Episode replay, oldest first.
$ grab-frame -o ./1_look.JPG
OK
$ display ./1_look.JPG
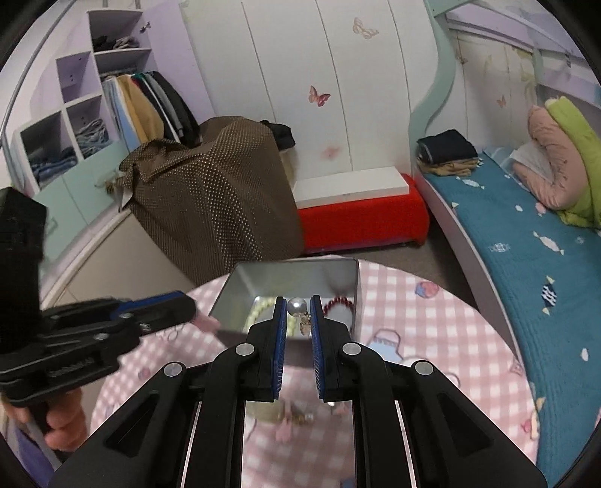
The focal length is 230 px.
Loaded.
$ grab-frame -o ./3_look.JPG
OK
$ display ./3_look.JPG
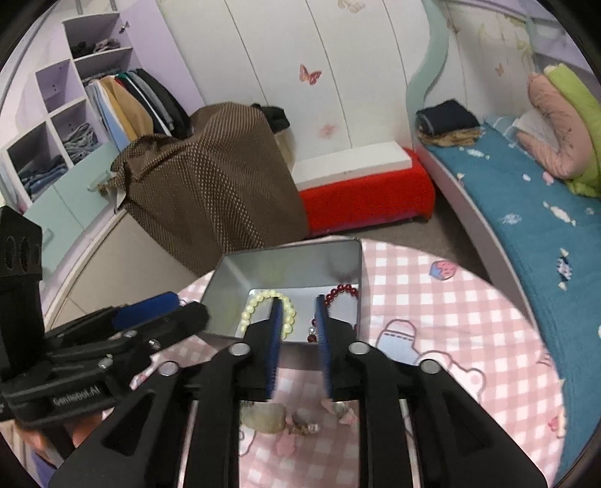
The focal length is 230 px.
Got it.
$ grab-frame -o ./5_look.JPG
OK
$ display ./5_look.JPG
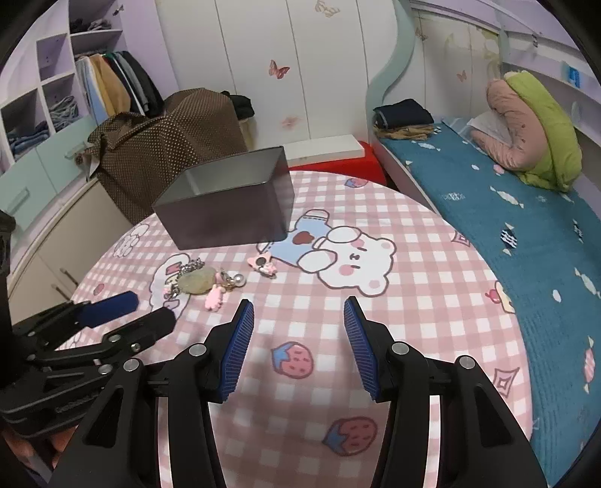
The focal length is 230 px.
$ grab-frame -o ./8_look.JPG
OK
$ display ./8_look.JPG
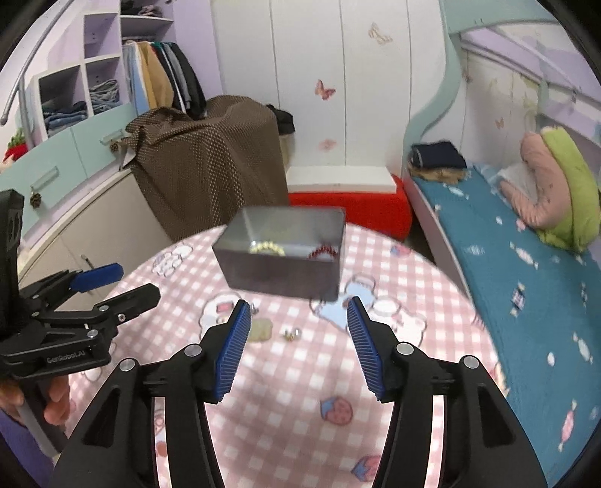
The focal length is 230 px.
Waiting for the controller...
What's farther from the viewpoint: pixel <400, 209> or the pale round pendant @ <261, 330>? pixel <400, 209>
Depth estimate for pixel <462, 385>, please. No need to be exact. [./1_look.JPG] 15 cm
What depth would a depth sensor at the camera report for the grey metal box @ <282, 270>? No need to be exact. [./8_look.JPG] 25 cm
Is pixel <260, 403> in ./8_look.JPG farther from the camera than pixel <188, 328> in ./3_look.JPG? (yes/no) yes
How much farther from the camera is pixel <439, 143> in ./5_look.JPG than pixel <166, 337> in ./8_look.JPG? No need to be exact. 79 cm
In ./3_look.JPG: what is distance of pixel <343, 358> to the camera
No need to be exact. 7 cm
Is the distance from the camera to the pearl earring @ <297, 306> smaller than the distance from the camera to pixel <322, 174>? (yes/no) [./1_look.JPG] yes
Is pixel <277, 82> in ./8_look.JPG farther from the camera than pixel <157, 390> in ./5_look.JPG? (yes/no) yes
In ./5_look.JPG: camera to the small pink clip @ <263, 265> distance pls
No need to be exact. 21 cm
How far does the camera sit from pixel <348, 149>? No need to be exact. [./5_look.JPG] 118 cm
